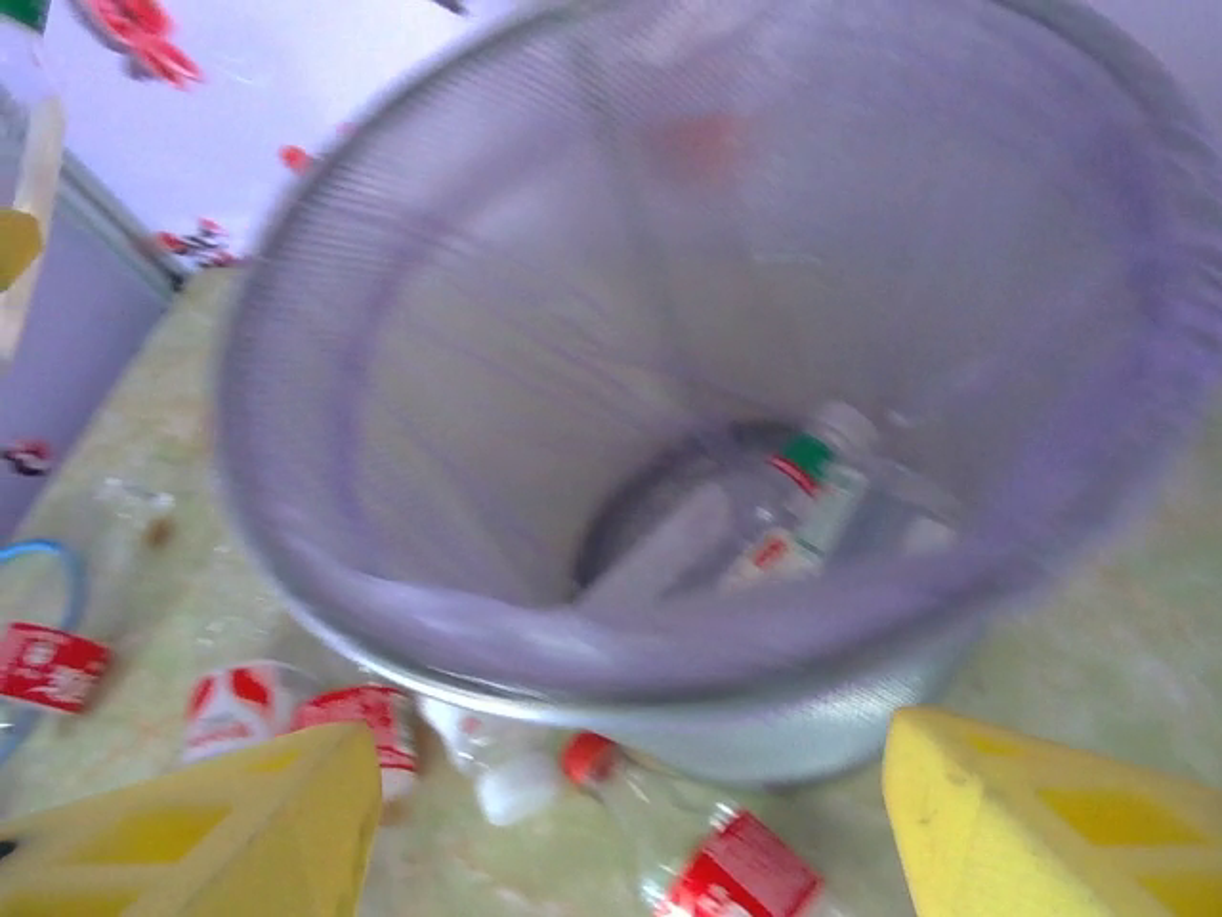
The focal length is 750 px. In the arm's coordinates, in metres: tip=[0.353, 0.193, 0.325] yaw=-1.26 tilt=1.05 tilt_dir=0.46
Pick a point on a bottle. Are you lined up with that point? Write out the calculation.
Bottle: pixel (718, 868)
Where the gripper would land if lowered vertically: (805, 896)
Gap right in the image: about -0.032 m
Gap up in the image: about 0.011 m
Image right, in the arm's axes = (cos(yaw), sin(yaw)) = (cos(-1.26), sin(-1.26)) = (0.306, -0.952)
Image up, in the arm's axes = (-sin(yaw), cos(yaw)) = (0.952, 0.306)
Move = gap right * image right + gap up * image up = -0.032 * (0.306, -0.952) + 0.011 * (0.952, 0.306) = (0.001, 0.034) m
New position = tip + move = (0.353, 0.193) + (0.001, 0.034) = (0.354, 0.227) m
Length of the move = sqrt(0.001^2 + 0.034^2) = 0.034 m
Lined up (within 0.02 m)? 0.034 >= 0.02, so no
